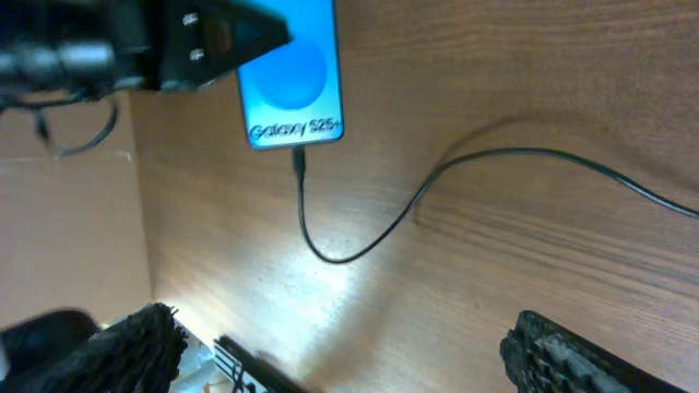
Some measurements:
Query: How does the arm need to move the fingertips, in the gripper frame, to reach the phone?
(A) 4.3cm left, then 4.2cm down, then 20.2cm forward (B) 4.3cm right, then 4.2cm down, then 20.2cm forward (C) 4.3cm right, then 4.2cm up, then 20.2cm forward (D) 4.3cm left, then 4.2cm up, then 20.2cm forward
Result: D
